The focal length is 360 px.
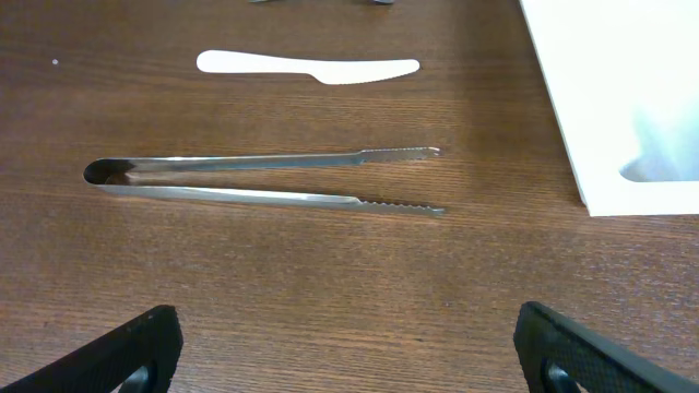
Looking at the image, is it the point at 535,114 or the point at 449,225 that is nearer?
the point at 449,225

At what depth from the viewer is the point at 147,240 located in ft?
0.723

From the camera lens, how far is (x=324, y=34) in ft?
0.942

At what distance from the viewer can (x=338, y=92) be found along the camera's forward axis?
10.17 inches

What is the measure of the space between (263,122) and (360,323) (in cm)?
15.3

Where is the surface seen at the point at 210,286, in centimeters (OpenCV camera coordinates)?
(-8.1, 5.1, 20.3)

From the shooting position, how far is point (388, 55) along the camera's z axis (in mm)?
269

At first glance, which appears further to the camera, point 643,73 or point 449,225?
point 643,73

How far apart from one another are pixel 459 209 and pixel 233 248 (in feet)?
0.446

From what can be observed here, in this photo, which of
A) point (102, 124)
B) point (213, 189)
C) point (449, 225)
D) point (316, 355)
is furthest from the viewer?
point (102, 124)

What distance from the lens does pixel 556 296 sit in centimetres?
18.1

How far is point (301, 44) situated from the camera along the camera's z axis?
0.285 m

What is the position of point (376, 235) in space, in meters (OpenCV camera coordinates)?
(0.014, 0.022, 0.206)

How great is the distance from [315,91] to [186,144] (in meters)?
0.100

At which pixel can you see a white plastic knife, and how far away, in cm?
[306, 68], 27.2 cm

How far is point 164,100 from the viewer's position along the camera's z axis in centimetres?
27.3

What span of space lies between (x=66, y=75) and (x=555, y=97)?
1.218 feet

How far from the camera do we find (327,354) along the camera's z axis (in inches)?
7.10
